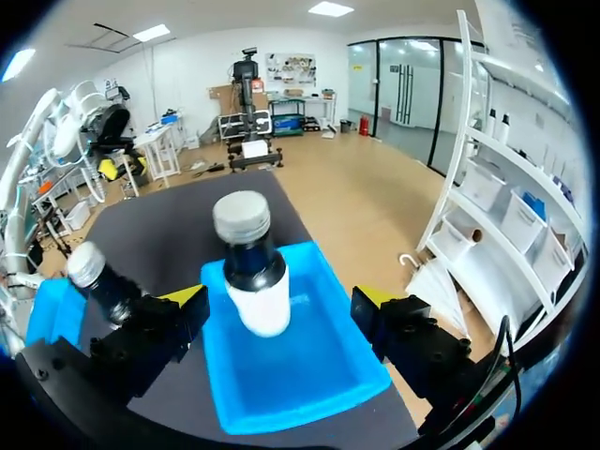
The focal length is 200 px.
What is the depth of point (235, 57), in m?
2.84
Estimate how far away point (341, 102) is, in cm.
410.7
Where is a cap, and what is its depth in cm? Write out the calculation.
Position in the image: (240, 215)
Opposite edges: (213, 217), (269, 217)
Size in the image = 269 - 213 = 56 px
Real size: about 4.0 cm
Depth = focal length * real size / size in the image = 200 * 4.0 / 56 = 14.3 cm
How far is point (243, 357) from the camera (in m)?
0.21
